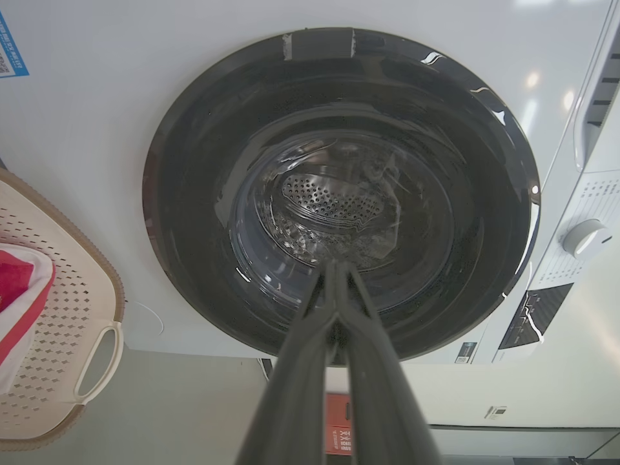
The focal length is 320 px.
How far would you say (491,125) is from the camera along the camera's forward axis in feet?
1.008

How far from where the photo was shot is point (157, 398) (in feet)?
2.754

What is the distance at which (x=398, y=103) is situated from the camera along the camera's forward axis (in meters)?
0.315

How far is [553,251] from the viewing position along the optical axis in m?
0.419

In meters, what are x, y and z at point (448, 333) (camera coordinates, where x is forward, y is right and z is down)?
(0.463, 0.209, 0.153)

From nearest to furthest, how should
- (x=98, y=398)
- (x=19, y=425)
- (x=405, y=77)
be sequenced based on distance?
1. (x=405, y=77)
2. (x=19, y=425)
3. (x=98, y=398)

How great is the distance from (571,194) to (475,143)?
0.159 m

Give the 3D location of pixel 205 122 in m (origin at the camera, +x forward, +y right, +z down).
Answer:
(0.346, -0.113, -0.119)

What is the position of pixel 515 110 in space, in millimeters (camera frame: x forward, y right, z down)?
(307, 216, -129)

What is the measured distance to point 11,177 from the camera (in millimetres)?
349

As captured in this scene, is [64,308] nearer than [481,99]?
No

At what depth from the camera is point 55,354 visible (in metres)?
0.466

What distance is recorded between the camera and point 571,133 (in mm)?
313

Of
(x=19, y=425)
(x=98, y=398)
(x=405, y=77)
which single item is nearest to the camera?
(x=405, y=77)

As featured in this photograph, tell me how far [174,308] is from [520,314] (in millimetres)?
596

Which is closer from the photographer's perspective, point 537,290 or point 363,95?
point 363,95

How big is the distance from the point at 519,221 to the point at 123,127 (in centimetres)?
48.2

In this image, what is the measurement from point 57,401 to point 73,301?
133 millimetres

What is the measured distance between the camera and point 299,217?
0.489 meters

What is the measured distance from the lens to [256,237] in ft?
1.614

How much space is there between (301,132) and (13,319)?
41.7cm

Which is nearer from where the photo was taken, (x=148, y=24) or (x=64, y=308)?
(x=148, y=24)

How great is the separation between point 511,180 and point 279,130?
0.268 m
